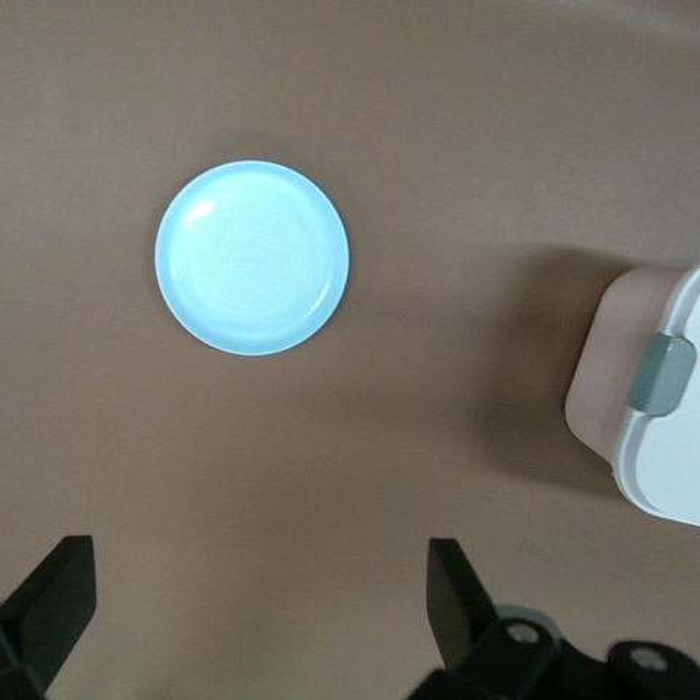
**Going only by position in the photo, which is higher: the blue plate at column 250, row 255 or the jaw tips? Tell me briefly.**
The blue plate at column 250, row 255 is higher in the photo.

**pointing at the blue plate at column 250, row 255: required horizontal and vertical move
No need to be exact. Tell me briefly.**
0.04 meters left and 0.13 meters up in the gripper's frame.

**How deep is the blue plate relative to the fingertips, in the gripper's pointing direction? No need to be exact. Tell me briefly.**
Roughly 0.41 meters ahead of the tips.

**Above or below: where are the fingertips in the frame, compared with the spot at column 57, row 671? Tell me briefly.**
In the frame, the fingertips are above the spot at column 57, row 671.

